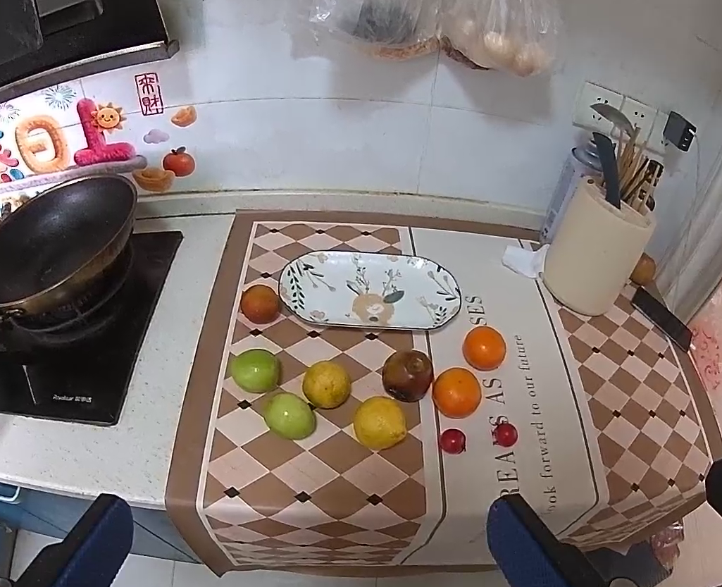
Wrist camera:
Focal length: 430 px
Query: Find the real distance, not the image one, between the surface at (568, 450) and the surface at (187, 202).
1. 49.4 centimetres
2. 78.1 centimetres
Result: 2
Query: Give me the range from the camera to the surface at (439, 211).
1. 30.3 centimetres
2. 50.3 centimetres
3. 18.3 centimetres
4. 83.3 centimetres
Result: 4
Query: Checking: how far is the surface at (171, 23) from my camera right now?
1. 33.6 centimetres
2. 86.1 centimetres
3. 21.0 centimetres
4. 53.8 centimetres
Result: 4
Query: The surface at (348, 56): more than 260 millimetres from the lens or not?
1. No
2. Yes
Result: 2
